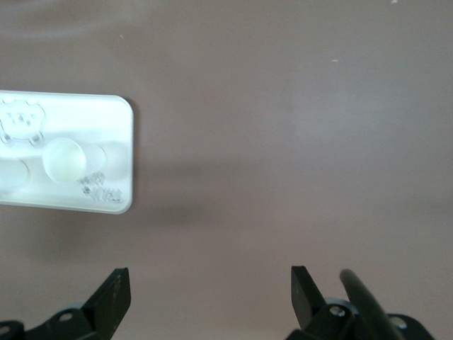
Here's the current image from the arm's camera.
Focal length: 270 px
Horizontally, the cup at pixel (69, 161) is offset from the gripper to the left.
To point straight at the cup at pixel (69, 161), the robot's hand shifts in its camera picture up.
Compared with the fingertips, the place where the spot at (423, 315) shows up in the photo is lower.
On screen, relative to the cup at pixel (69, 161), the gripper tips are lower.
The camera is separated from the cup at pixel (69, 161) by 45.7 centimeters.
